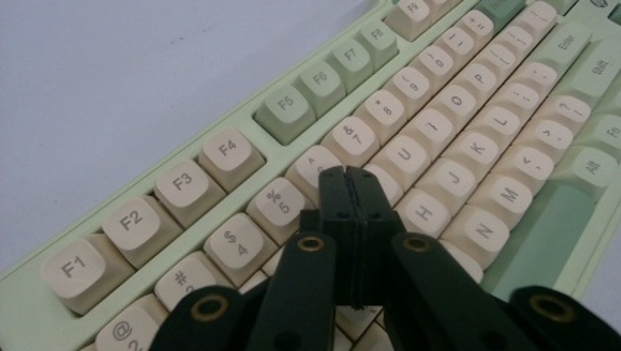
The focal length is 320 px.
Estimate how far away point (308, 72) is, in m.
0.129
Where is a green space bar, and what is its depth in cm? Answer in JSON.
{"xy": [529, 263], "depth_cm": 10.6}
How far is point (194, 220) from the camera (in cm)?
10.8
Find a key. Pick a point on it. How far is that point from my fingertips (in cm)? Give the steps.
Where the fingertips would meet: pixel (337, 196), depth ≈ 11.4 cm
Key: pixel (85, 271), depth ≈ 9.2 cm
Forward = object depth − fingertip depth = 9.2 − 11.4 = -2.2 cm
Right of the fingertips ≈ -7.5 cm
Down from the fingertips ≈ 2.0 cm
Straight-line distance = √(forward² + right² + down²) = √((-2.2)² + (-7.5)² + 2.0²) = 8.1 cm
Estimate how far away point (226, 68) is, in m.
0.183
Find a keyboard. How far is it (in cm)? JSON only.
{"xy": [456, 97], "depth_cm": 13.6}
